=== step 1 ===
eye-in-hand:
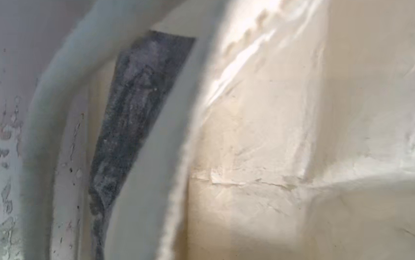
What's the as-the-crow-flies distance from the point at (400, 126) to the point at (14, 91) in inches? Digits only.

11.4

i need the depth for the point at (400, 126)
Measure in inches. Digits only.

9.5

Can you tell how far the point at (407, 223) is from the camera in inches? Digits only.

9.5

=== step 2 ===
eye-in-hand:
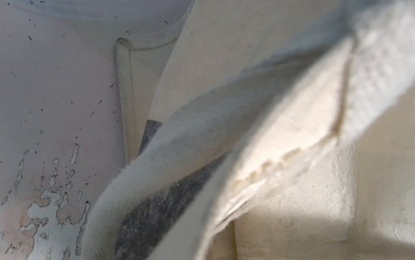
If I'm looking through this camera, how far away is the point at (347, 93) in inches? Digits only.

2.5

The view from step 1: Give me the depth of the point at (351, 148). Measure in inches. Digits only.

10.0

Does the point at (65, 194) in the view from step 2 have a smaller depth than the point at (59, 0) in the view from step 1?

Yep.

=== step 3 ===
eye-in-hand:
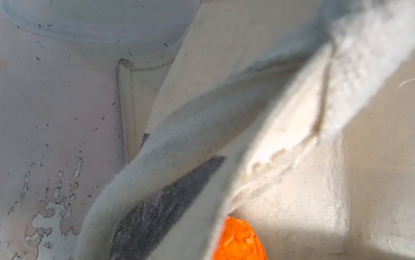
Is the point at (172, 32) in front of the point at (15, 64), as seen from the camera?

Nope.

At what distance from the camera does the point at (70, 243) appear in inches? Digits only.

9.4

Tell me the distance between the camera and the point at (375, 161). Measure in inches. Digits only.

12.1

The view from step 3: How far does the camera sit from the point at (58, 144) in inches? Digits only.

10.1

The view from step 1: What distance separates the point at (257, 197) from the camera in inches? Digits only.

11.0

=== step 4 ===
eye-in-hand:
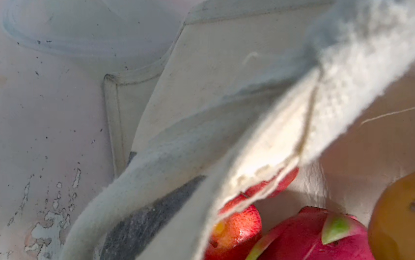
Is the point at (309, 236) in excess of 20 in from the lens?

Nope.

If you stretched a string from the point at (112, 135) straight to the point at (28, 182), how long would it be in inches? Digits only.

3.4

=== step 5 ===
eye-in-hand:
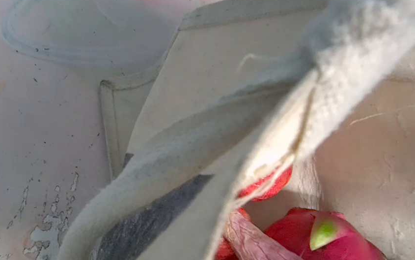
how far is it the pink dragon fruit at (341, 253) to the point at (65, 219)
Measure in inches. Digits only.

8.3

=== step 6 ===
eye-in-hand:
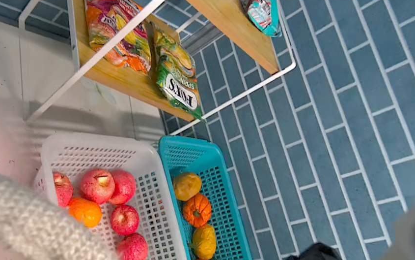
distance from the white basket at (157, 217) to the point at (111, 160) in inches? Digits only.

5.2

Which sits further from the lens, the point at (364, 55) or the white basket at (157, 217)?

point at (364, 55)

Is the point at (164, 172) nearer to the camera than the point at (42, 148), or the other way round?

point at (42, 148)

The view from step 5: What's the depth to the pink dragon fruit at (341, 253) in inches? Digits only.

9.4

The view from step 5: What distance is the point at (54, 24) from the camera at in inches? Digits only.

12.4

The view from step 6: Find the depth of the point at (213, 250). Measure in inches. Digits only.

30.5

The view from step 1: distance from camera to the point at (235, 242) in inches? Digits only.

11.2

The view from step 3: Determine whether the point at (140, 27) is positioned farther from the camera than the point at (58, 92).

Yep.

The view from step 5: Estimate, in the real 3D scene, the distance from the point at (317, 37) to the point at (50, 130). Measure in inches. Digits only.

10.4

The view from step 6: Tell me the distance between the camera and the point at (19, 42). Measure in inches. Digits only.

22.7

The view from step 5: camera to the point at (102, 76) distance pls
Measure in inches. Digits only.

12.8

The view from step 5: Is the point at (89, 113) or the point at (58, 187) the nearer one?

point at (58, 187)

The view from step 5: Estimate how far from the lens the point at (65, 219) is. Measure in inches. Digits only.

10.2

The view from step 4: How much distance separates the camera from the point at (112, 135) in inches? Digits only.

11.8

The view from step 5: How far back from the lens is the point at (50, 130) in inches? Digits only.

10.9

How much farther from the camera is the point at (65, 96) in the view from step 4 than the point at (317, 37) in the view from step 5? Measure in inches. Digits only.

8.6

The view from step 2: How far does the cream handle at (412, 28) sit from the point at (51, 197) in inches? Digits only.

9.2

